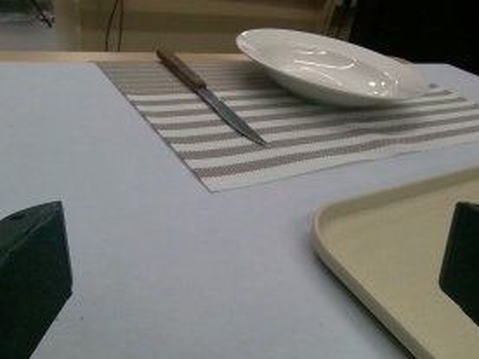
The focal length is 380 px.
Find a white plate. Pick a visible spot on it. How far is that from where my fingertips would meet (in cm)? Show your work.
Where the fingertips would meet: at (248, 214), depth ~ 11.2 cm
White plate: at (328, 70), depth ~ 47.4 cm
Ahead = object depth - fingertip depth = 47.4 - 11.2 = 36.2 cm
Right of the fingertips ~ 13.3 cm
Down from the fingertips ~ -17.6 cm
Total distance = sqrt(ahead**2 + right**2 + down**2) = sqrt(36.2**2 + 13.3**2 + (-17.6)**2) = 42.4 cm
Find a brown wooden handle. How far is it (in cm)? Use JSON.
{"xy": [172, 63], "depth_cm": 40.4}
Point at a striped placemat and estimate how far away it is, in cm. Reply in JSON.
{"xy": [318, 136], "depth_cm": 33.2}
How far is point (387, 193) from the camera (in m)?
0.246
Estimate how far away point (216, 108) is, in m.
0.335
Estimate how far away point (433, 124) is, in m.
0.413
